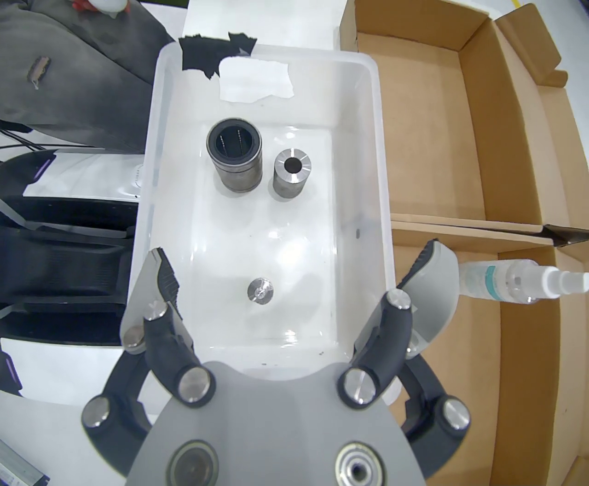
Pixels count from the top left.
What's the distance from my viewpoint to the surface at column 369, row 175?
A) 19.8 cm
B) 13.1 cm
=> A
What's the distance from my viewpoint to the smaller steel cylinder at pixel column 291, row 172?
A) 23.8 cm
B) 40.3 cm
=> A
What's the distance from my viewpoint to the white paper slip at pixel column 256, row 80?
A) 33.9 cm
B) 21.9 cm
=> B
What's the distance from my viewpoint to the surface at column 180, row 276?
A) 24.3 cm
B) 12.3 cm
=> A
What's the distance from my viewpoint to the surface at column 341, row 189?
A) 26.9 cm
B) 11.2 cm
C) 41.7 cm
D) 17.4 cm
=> A
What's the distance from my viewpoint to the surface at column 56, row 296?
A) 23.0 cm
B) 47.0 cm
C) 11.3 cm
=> B
